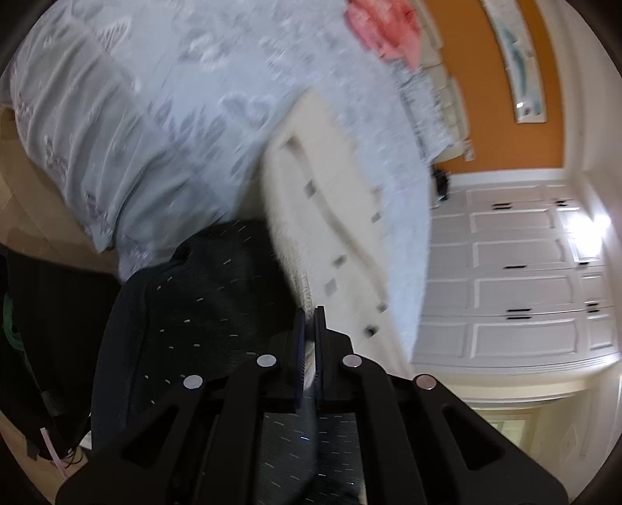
From where the camera is, is the point at (x=396, y=150) the more distant one compared to the pale blue butterfly bedspread seen at (x=155, y=97)? Answer in JSON. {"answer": true}
Determine whether the point at (x=387, y=73) or the cream knit sweater seen at (x=342, y=194) is closer to the camera. Answer in JSON. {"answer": "cream knit sweater seen at (x=342, y=194)"}
What's the camera's distance to the point at (x=460, y=303), in inches? Answer in JSON. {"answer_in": 63.0}
